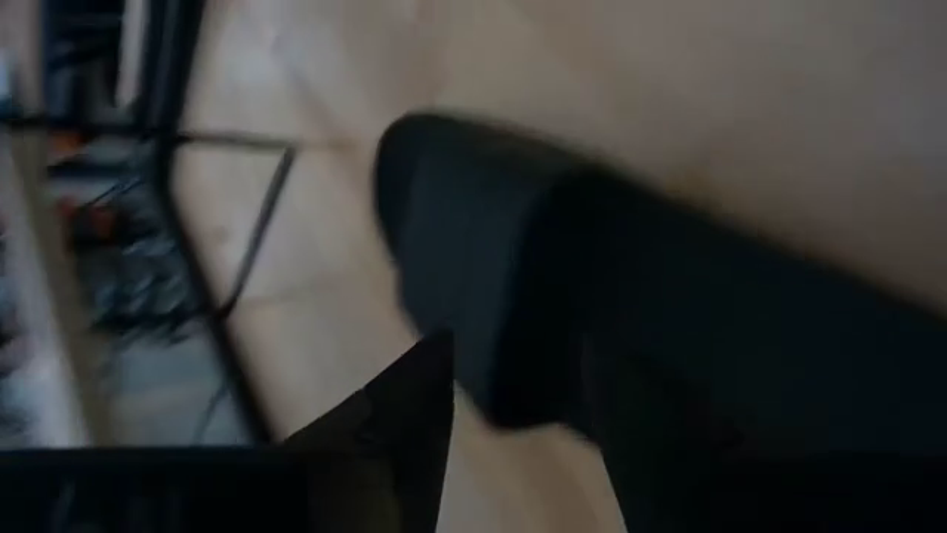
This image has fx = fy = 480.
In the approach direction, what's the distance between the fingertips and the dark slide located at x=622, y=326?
1.8 inches

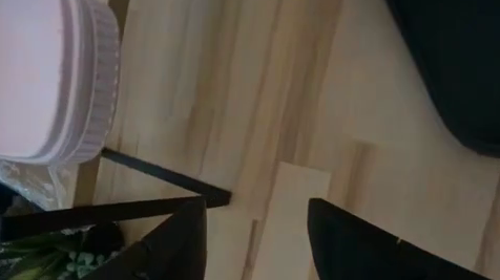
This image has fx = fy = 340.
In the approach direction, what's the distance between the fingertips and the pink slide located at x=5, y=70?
2.2 inches

